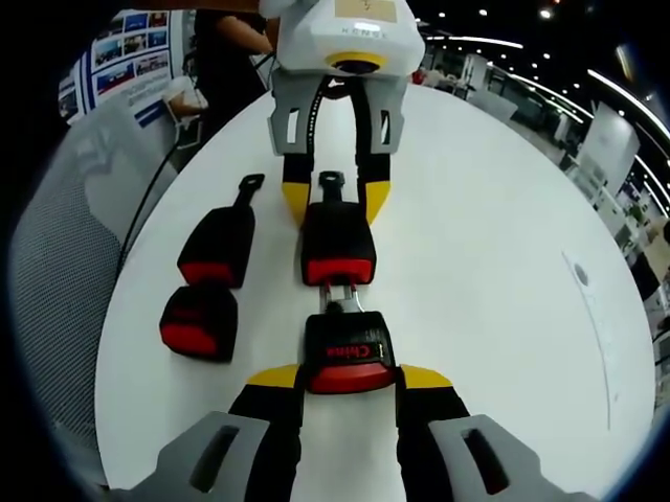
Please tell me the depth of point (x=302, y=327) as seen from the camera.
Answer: That's 14.8 centimeters.
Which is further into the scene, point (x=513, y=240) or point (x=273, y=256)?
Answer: Looks like point (x=513, y=240).
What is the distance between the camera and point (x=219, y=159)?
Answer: I'd say 28.8 centimeters.
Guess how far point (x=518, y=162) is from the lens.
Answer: Point (x=518, y=162) sits about 40.8 centimeters away.
